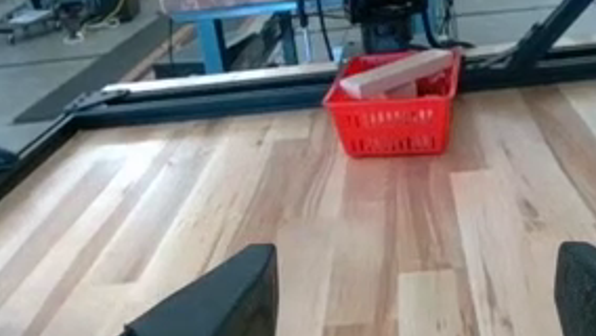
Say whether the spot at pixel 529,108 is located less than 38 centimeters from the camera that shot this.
no

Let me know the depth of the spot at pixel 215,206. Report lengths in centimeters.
about 57.5 centimeters

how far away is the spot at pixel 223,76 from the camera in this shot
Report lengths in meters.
about 0.872 meters

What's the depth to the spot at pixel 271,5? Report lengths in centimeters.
about 196.1 centimeters

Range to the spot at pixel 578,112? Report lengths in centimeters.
about 64.1 centimeters

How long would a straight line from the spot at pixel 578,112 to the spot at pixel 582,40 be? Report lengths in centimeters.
about 19.5 centimeters

